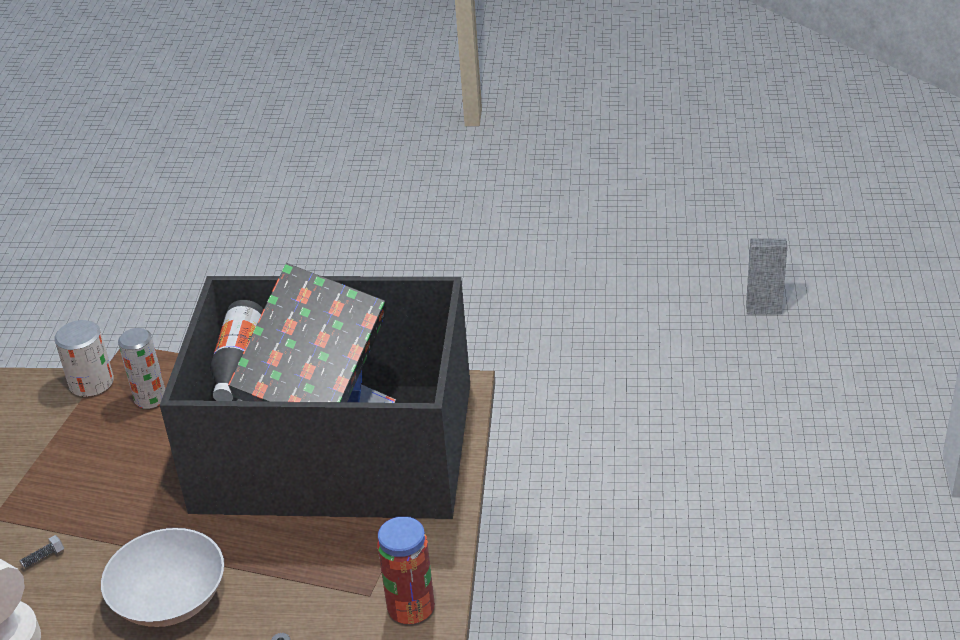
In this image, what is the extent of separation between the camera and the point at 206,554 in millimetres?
2145

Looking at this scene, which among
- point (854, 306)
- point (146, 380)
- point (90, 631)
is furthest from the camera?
point (854, 306)

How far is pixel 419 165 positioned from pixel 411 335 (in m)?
2.006

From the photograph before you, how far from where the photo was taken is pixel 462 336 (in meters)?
2.326

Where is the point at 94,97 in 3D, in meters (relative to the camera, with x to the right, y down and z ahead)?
(-1.216, -0.702, 4.743)

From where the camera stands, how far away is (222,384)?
221.4cm

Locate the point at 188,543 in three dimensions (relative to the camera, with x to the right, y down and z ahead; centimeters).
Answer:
(-41.9, 32.1, 215.8)

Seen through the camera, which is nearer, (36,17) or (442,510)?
(442,510)

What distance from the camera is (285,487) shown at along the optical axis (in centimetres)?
220.0

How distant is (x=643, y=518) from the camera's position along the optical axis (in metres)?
3.201

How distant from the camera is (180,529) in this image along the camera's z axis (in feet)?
7.072

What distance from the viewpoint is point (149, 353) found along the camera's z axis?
2380mm

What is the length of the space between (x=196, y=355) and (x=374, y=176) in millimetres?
2093

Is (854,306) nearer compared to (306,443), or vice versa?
(306,443)

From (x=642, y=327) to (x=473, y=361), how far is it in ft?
1.404

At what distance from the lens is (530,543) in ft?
10.385

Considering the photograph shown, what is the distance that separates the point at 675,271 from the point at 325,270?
91.4 centimetres
